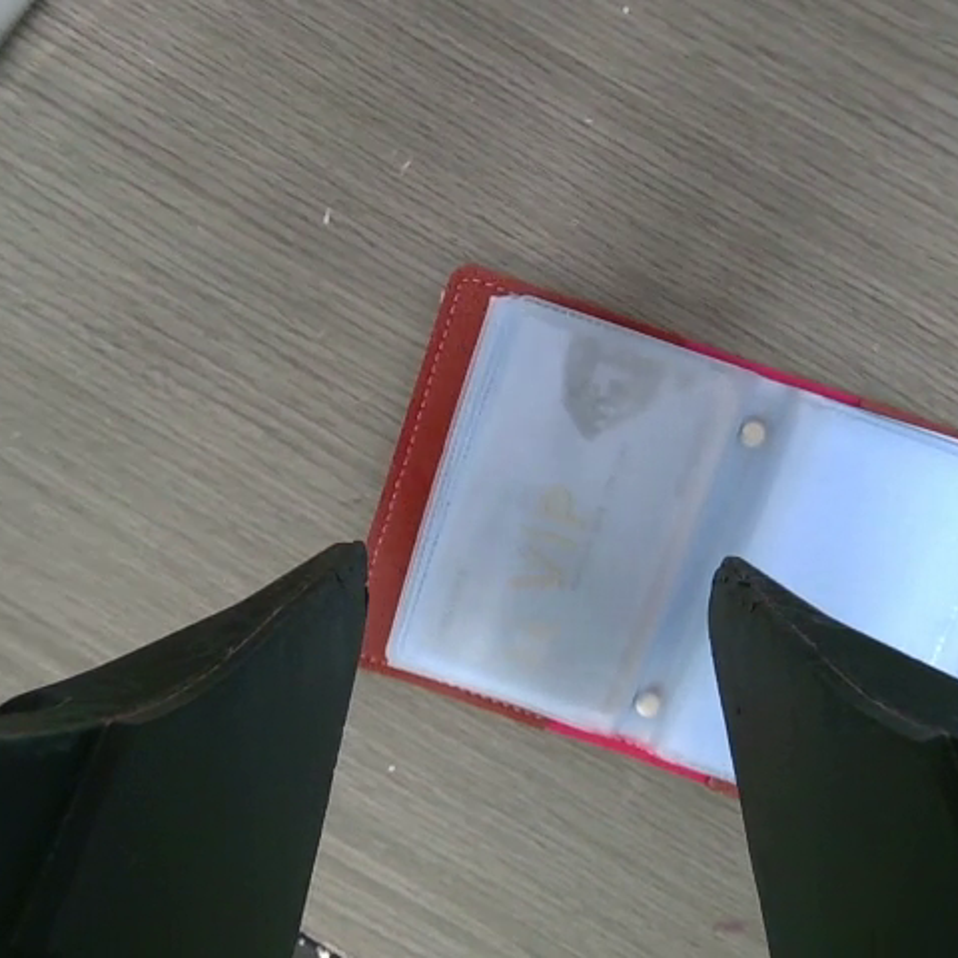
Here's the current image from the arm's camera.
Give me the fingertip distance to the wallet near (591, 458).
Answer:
4.4 cm
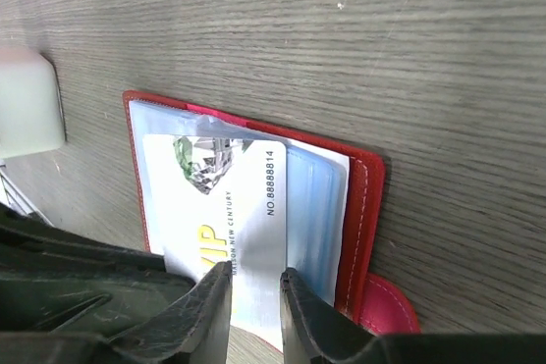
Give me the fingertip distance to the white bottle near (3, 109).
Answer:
25.6 cm
